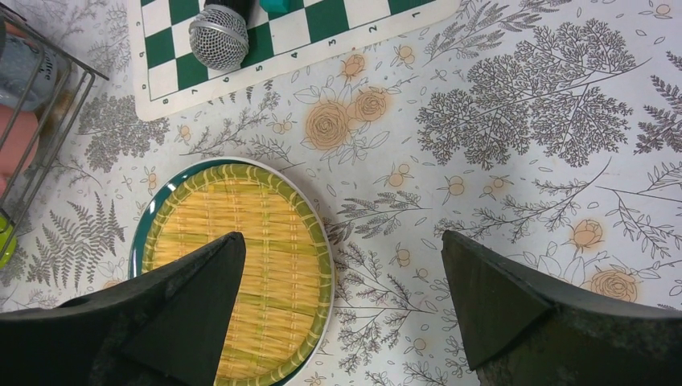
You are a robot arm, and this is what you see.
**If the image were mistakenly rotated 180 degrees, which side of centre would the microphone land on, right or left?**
right

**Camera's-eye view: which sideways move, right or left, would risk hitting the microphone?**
left

